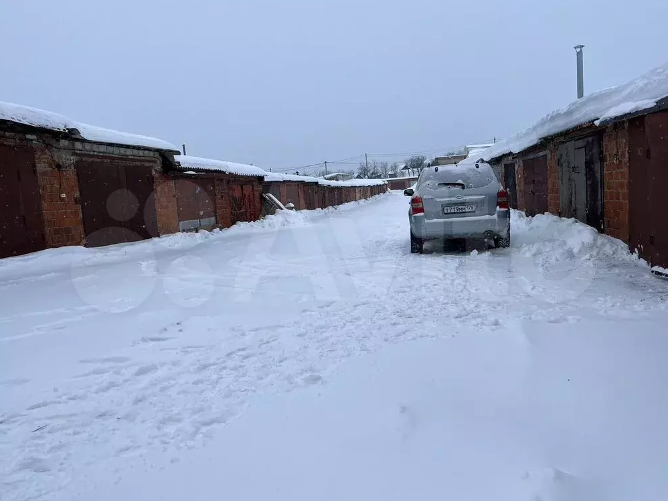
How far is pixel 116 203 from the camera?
38.5 feet

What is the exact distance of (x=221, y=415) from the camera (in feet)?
8.18

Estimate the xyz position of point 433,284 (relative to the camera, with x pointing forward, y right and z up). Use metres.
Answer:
(5.33, 1.28, -0.44)

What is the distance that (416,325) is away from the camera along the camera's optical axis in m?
3.82

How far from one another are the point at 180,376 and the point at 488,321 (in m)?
2.64

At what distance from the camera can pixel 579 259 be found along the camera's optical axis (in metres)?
6.26

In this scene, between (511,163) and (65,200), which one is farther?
(511,163)

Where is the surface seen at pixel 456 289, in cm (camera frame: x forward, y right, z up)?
(500, 147, -47)

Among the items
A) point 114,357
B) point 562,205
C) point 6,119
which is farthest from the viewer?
point 562,205

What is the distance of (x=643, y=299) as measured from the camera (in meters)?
4.10

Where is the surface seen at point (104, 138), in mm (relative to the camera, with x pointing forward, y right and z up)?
(10875, -5999, 2915)

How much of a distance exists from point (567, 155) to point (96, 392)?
962 centimetres

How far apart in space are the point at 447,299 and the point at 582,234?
3996 mm

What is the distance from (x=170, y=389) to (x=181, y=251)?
8.27m

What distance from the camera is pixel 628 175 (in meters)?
6.03

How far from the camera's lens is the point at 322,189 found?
3300 centimetres

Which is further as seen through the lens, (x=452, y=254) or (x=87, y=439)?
(x=452, y=254)

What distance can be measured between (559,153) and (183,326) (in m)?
9.11

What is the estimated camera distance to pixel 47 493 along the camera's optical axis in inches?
75.3

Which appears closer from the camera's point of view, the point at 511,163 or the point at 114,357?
the point at 114,357

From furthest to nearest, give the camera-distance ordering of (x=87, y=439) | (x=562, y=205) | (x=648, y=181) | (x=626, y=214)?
(x=562, y=205), (x=626, y=214), (x=648, y=181), (x=87, y=439)

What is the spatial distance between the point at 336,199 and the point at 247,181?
18.0 m

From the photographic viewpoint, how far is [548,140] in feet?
31.6
